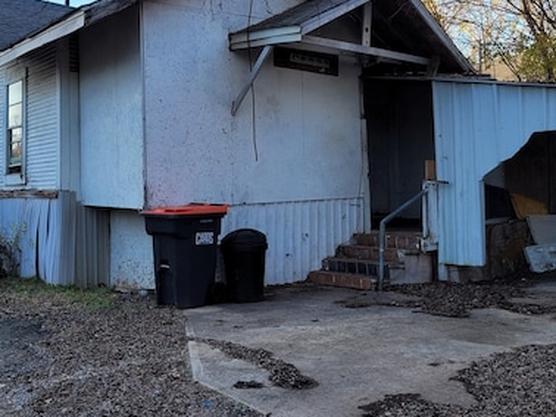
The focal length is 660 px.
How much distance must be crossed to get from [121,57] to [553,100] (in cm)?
555

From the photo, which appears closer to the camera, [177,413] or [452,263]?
[177,413]

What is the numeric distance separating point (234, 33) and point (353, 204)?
3.38 m

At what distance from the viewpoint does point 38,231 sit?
9.91 meters

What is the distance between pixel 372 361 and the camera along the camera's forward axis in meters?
5.29

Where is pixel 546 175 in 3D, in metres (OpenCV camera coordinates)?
(4.55, -0.57, 11.25)

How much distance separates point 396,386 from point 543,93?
5.22m

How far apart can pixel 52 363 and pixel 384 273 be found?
5077mm

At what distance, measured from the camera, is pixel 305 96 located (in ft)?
32.2

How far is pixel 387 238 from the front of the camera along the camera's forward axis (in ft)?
32.0

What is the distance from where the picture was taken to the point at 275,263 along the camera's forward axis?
9.42 metres

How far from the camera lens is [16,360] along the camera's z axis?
569cm

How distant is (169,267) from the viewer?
25.4 ft

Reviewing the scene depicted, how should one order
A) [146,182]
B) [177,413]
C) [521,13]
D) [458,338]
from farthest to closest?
[521,13], [146,182], [458,338], [177,413]

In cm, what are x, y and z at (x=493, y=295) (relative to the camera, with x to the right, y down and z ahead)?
(270, 109, 838)

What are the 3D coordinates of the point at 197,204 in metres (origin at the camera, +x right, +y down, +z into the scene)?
(-1.01, -0.05, 8.26)

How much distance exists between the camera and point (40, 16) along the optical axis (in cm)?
1357

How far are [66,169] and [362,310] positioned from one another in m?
4.73

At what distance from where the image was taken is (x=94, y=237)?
9.54m

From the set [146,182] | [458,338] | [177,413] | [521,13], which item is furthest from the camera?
[521,13]

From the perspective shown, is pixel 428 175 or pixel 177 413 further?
pixel 428 175

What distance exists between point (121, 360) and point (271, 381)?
1.43 metres

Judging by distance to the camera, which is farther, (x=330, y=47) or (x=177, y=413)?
(x=330, y=47)
